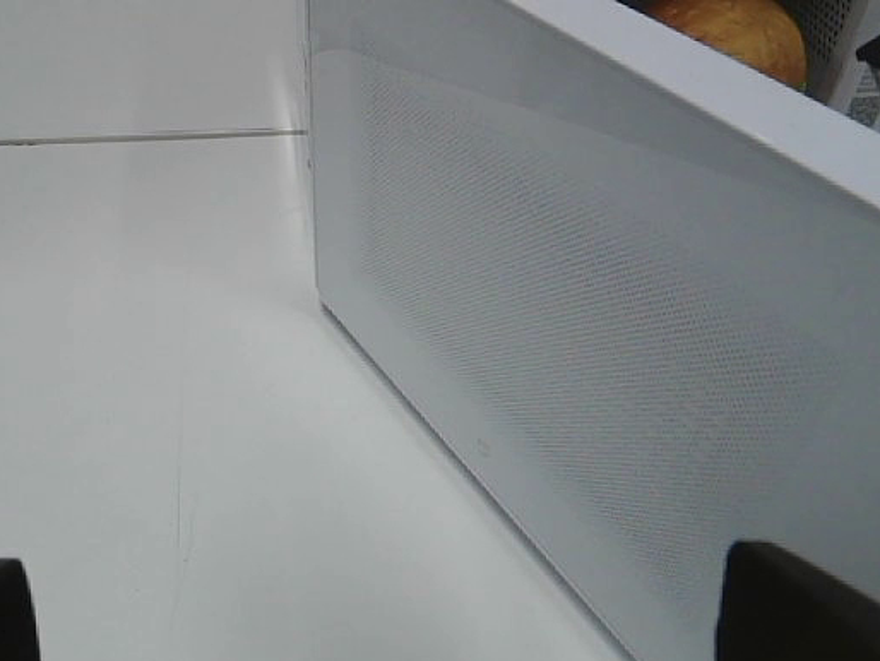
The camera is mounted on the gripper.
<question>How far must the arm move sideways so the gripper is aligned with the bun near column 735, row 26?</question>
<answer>right: 191 millimetres</answer>
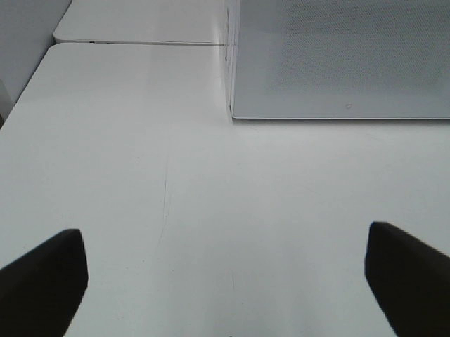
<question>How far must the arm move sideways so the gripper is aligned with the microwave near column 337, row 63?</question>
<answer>right: 158 millimetres</answer>
